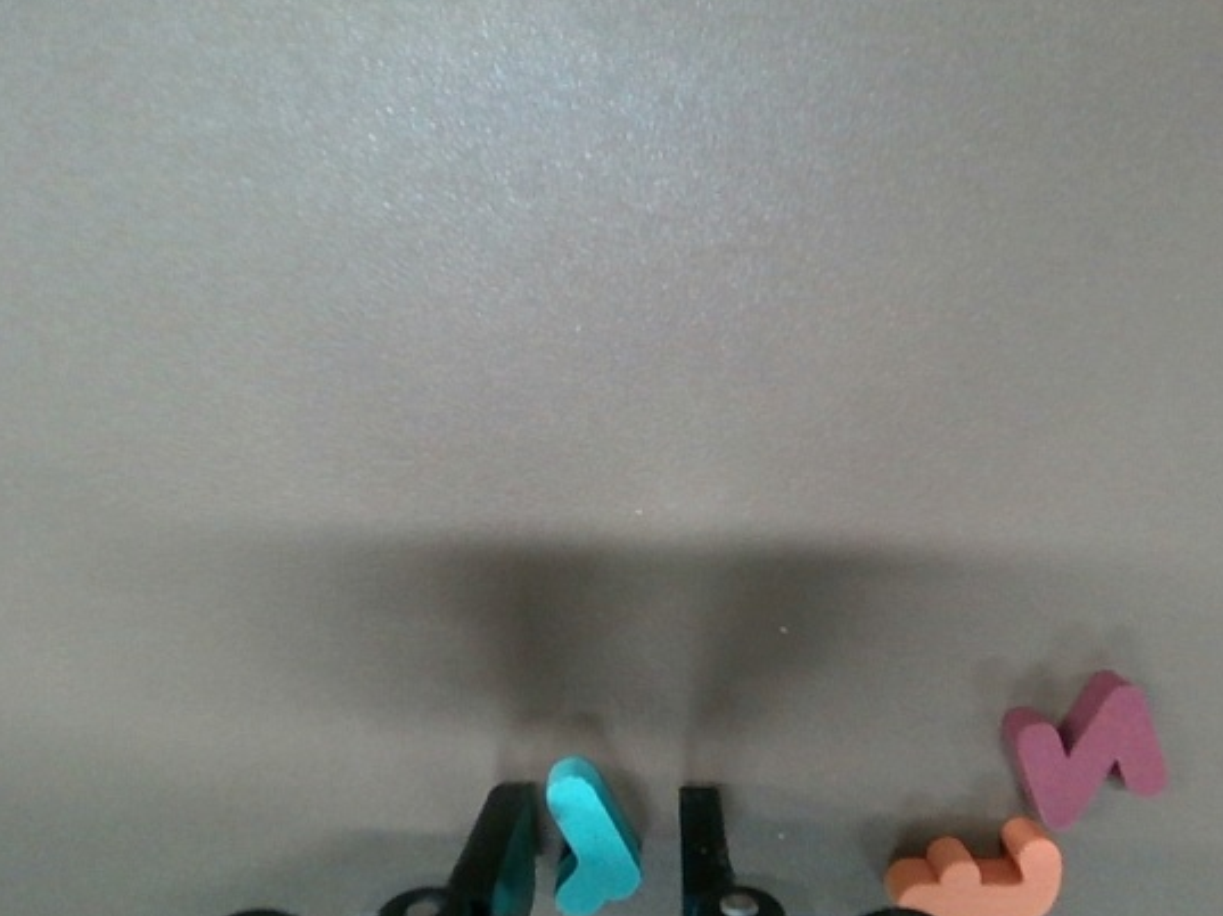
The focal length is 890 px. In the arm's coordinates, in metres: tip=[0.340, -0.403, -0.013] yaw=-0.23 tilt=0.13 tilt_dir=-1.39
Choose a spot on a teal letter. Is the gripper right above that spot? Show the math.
Teal letter: at (588, 837)
Spot straight below the gripper: (603, 838)
Offset right in the picture ≈ -0.003 m
Offset up in the picture ≈ 0.008 m
Picture right, in the arm's axes = (cos(yaw), sin(yaw)) = (cos(-0.23), sin(-0.23)) = (0.974, -0.228)
Picture up, in the arm's axes = (-sin(yaw), cos(yaw)) = (0.228, 0.974)
Move = offset right × picture right + offset up × picture up = -0.003 × (0.974, -0.228) + 0.008 × (0.228, 0.974) = (-0.001, 0.008) m
Target = tip + move = (0.340, -0.403) + (-0.001, 0.008) = (0.339, -0.395) m
Length of the move = √((-0.001)² + 0.008²) = 0.008 m
Lined up (within 0.02 m)? 0.008 < 0.02, so yes
